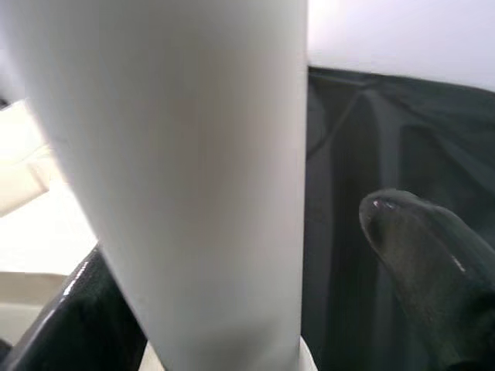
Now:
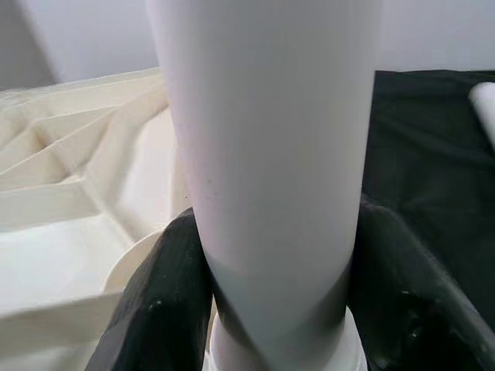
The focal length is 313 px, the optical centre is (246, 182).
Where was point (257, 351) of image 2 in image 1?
out of view
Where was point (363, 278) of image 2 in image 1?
on the gripper
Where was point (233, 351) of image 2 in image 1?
out of view
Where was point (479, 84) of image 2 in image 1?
out of view
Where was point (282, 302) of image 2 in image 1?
out of view
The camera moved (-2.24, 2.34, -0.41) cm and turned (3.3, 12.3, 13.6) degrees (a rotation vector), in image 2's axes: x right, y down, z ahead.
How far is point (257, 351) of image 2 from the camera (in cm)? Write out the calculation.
In image 1: out of view, so can't triangulate
Depth by eye ≈ 7.0 cm
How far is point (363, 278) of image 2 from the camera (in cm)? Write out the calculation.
In image 1: it moves with the camera, so can't triangulate
Depth by eye ≈ 6.8 cm
